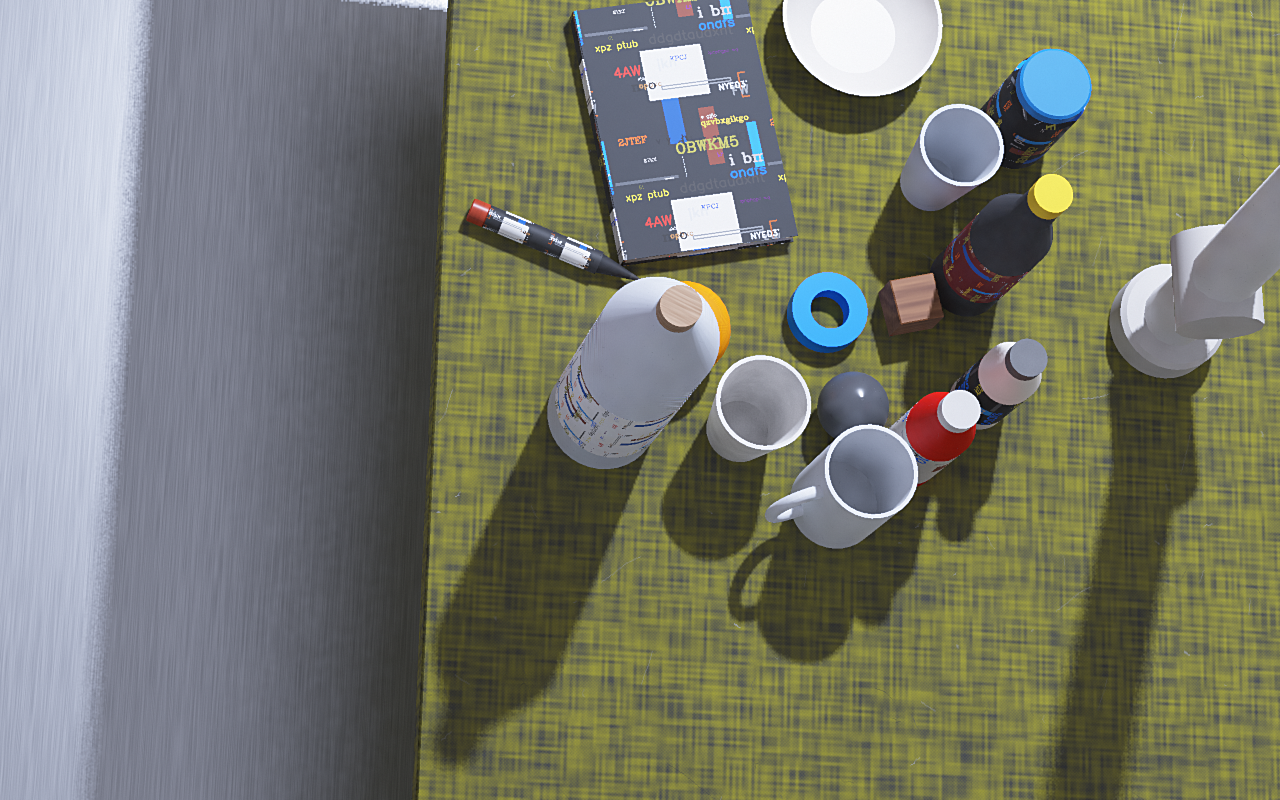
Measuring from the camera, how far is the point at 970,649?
245.7cm

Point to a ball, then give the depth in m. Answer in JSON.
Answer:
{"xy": [852, 403], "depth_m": 2.430}

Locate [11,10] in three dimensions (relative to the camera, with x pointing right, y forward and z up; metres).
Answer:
(-0.634, 3.147, 0.393)

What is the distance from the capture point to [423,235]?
3.170m

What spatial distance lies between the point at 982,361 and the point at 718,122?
0.959 feet

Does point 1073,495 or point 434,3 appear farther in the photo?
point 434,3

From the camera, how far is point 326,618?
10.020 ft

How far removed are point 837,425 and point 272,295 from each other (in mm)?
872

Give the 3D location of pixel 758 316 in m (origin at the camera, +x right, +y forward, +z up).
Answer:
(0.095, 2.493, 0.067)

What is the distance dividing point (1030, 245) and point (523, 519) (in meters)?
0.442

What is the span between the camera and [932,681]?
2.445 metres

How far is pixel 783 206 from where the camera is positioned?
8.206 ft

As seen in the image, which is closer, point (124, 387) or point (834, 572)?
point (834, 572)

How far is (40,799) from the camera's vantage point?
116.55 inches

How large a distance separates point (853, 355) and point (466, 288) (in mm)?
315

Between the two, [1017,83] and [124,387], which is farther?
[124,387]

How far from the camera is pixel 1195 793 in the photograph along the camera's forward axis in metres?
2.462

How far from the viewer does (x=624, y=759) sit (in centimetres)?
238.3
